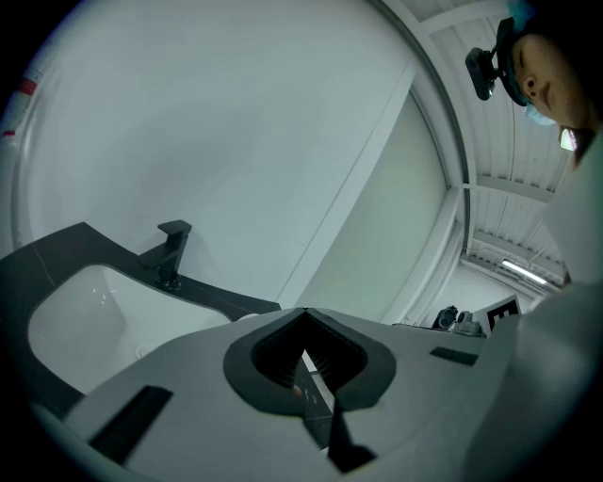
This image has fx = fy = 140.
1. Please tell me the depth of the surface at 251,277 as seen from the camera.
Around 45.6 cm
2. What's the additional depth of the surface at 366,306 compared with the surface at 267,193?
Around 79.6 cm
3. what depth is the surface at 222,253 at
Around 39.4 cm
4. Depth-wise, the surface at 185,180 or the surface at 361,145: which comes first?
The surface at 185,180
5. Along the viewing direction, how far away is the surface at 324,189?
Around 46.8 cm
